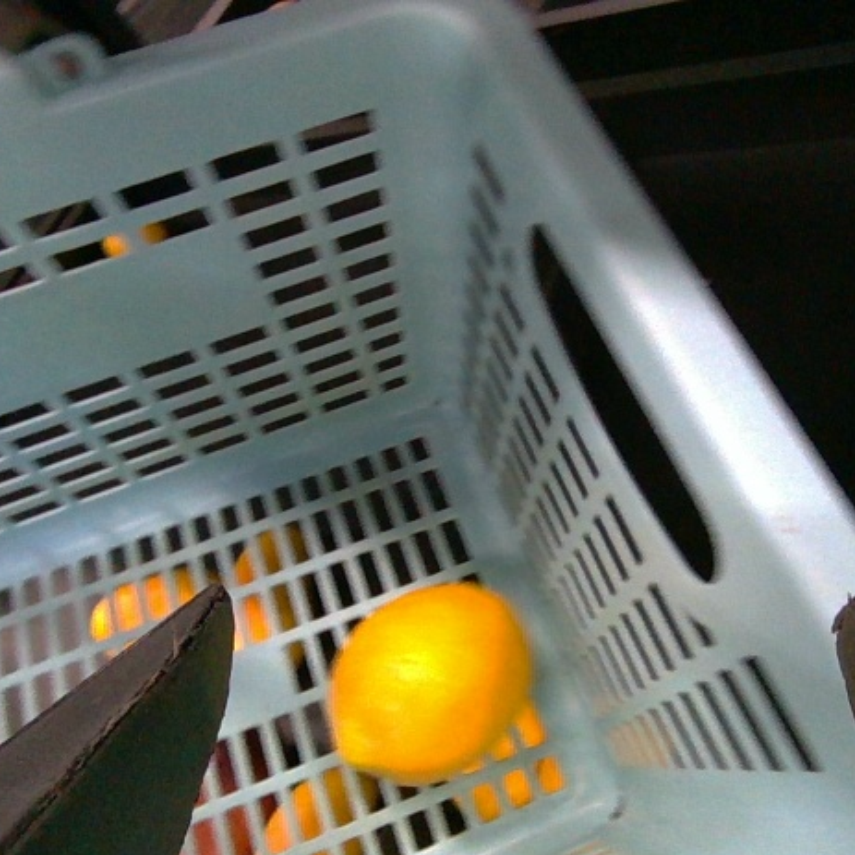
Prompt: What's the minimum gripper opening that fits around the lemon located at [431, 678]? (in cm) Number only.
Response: 7.8

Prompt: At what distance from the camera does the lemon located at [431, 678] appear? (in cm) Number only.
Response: 26.1

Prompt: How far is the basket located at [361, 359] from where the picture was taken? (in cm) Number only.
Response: 31.4

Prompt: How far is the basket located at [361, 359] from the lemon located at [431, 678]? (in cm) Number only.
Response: 13.5

